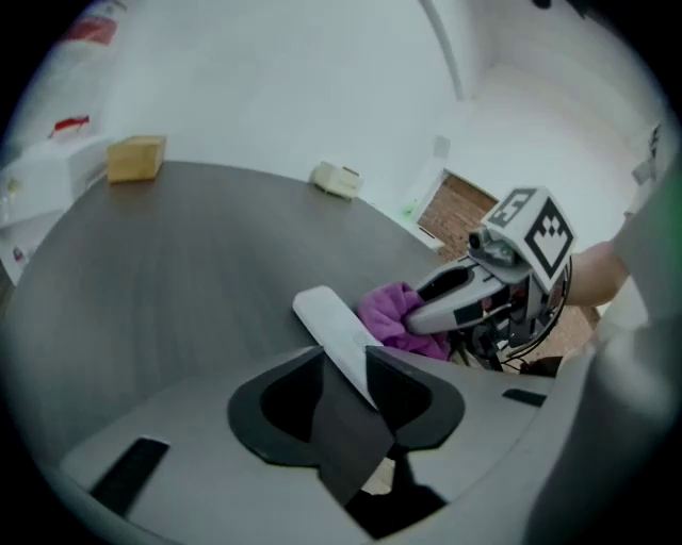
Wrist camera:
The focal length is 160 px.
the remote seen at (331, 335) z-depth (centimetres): 13.1
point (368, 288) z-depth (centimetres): 23.9
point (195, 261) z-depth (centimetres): 13.6
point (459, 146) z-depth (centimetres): 115.3
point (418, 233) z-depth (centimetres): 103.7
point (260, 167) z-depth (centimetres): 53.6
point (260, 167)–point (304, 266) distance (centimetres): 58.6
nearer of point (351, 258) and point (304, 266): point (304, 266)
